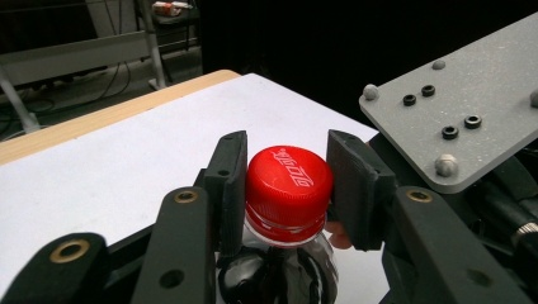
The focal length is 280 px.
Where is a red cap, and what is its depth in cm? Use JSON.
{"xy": [288, 176], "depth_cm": 9.3}
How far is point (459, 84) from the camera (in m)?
0.094
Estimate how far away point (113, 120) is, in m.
0.497
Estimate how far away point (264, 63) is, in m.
1.441
